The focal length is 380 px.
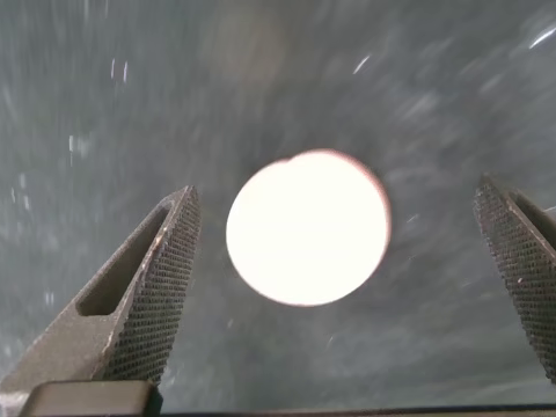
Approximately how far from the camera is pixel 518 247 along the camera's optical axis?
9.1 cm

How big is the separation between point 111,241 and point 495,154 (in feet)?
0.65

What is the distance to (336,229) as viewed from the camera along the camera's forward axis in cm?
14.7

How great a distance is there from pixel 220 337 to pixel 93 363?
169 millimetres

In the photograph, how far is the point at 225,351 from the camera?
0.23m

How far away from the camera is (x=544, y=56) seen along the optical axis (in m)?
0.15

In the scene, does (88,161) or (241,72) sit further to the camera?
(88,161)

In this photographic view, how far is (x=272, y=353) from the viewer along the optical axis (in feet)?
0.76

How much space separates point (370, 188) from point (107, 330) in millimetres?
118

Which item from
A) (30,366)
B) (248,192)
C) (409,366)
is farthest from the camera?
(409,366)

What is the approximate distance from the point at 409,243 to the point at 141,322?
0.495 feet

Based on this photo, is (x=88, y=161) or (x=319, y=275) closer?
(x=319, y=275)

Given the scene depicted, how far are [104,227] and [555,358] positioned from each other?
195 mm

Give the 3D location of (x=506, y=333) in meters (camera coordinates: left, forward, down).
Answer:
(-0.141, 0.218, 0.077)

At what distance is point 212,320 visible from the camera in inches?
8.78

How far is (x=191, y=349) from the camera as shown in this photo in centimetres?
23.3

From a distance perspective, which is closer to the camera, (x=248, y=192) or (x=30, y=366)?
(x=30, y=366)

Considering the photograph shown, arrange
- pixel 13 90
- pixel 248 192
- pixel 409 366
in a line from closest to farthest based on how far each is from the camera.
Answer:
pixel 248 192, pixel 13 90, pixel 409 366

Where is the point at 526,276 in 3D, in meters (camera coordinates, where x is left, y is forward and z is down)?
(-0.062, 0.088, 0.017)

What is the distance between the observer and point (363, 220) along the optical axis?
0.508 ft

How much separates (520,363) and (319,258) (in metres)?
0.18

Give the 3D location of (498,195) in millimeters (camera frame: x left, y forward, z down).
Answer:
(-63, 102, -4)

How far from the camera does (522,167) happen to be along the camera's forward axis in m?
0.17
